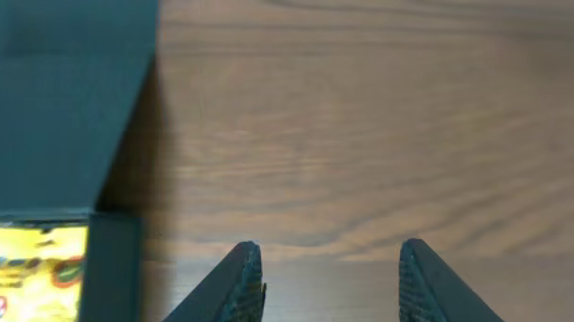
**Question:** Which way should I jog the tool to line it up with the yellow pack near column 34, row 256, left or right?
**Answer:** Going by the photo, left.

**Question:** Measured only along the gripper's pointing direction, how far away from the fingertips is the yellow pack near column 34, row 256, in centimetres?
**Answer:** Around 19.7 cm to go.

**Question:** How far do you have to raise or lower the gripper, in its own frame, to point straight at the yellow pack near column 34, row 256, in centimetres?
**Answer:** Go 17.9 cm down.

